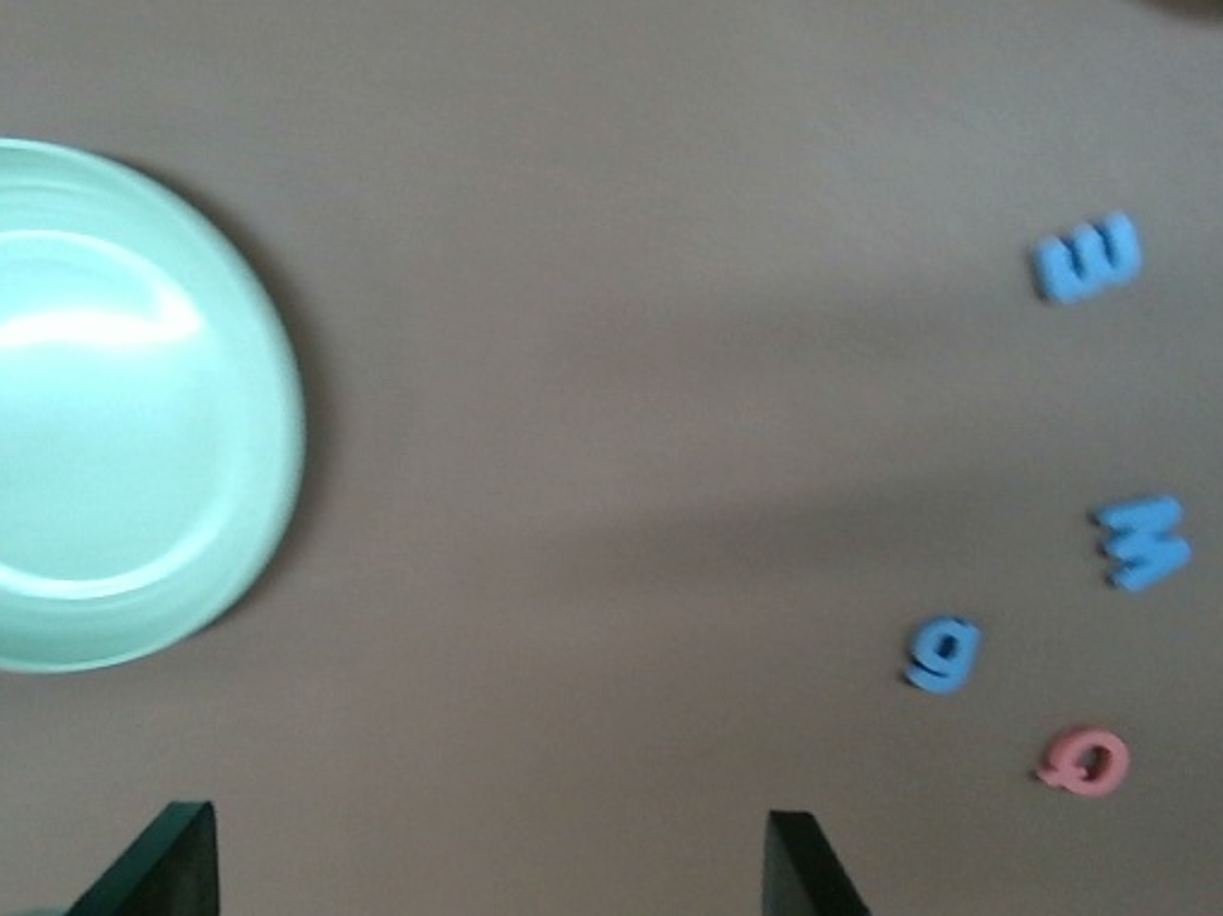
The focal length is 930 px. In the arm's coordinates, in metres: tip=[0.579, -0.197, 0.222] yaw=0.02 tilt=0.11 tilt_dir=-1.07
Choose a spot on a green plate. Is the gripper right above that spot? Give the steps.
Green plate: at (41, 411)
Spot straight below the gripper: (498, 551)
Offset right in the picture ~ -0.177 m
Offset up in the picture ~ 0.063 m
Picture right, in the arm's axes = (cos(yaw), sin(yaw)) = (cos(0.02), sin(0.02)) = (1.000, 0.020)
Picture up, in the arm's axes = (-sin(yaw), cos(yaw)) = (-0.020, 1.000)
Move = offset right * picture right + offset up * picture up = -0.177 * (1.000, 0.020) + 0.063 * (-0.020, 1.000) = (-0.178, 0.059) m
Goal = tip + move = (0.579, -0.197) + (-0.178, 0.059) = (0.401, -0.138) m
Length of the move = sqrt((-0.178)**2 + 0.059**2) = 0.188 m
Lined up (within 0.02 m)? 0.188 >= 0.02, so no
